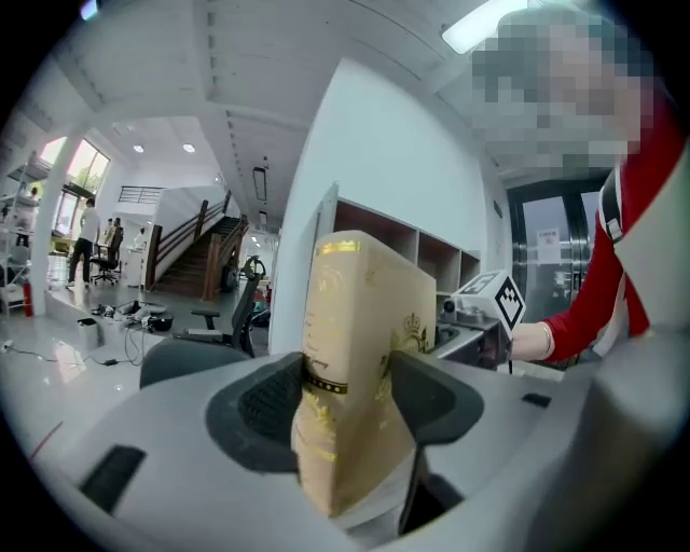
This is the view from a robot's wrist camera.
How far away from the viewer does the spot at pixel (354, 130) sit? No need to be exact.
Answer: About 22 in.
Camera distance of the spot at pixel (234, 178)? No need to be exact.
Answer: About 102 in.
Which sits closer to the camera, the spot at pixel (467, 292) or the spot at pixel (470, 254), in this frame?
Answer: The spot at pixel (467, 292).
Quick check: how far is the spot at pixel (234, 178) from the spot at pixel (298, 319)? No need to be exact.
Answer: About 143 in.
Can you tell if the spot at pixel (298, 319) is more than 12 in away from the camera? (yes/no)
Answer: Yes.
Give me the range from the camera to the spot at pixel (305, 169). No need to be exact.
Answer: About 19 in.
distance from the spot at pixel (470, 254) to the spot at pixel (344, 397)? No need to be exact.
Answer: About 36 in.
